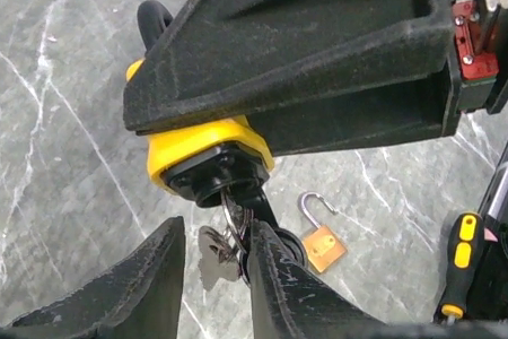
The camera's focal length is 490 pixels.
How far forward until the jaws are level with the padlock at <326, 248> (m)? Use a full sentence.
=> The remaining forward travel before the fingers are even with the padlock at <326, 248> is 0.14 metres.
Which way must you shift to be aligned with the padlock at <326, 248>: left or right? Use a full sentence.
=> The lateral correction needed for the padlock at <326, 248> is to the right.
